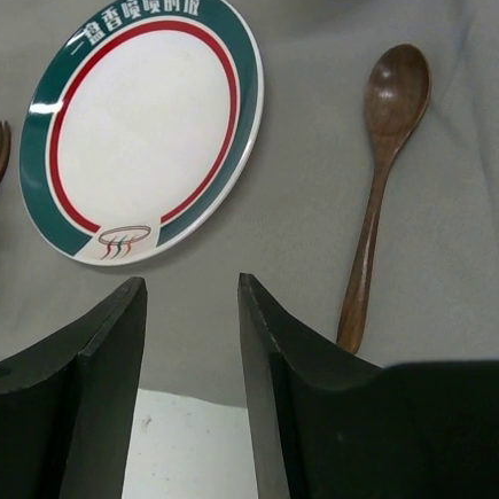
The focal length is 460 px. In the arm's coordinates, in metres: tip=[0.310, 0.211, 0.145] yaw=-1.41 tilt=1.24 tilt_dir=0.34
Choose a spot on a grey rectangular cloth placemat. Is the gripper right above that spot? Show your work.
Grey rectangular cloth placemat: at (472, 272)
Spot straight below the gripper: (299, 321)
Gap right in the picture ≈ 0.086 m
Gap up in the picture ≈ 0.015 m
Picture right, in the arm's axes = (cos(yaw), sin(yaw)) = (cos(-1.41), sin(-1.41)) = (0.160, -0.987)
Picture up, in the arm's axes = (-sin(yaw), cos(yaw)) = (0.987, 0.160)
Move = gap right × picture right + gap up × picture up = 0.086 × (0.160, -0.987) + 0.015 × (0.987, 0.160) = (0.029, -0.082) m
New position = tip + move = (0.310, 0.211) + (0.029, -0.082) = (0.339, 0.129) m
Distance to move = √(0.029² + (-0.082)²) = 0.087 m
Lined up (within 0.02 m)? 0.087 ≥ 0.02, so no
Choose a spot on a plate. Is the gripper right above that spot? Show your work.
Plate: at (140, 131)
Spot straight below the gripper: (299, 321)
Gap right in the picture ≈ -0.099 m
Gap up in the picture ≈ 0.136 m
Picture right, in the arm's axes = (cos(yaw), sin(yaw)) = (cos(-1.41), sin(-1.41)) = (0.160, -0.987)
Picture up, in the arm's axes = (-sin(yaw), cos(yaw)) = (0.987, 0.160)
Move = gap right × picture right + gap up × picture up = -0.099 × (0.160, -0.987) + 0.136 × (0.987, 0.160) = (0.118, 0.119) m
New position = tip + move = (0.310, 0.211) + (0.118, 0.119) = (0.428, 0.330) m
Distance to move = √(0.118² + 0.119²) = 0.168 m
Lined up (within 0.02 m)? 0.168 ≥ 0.02, so no
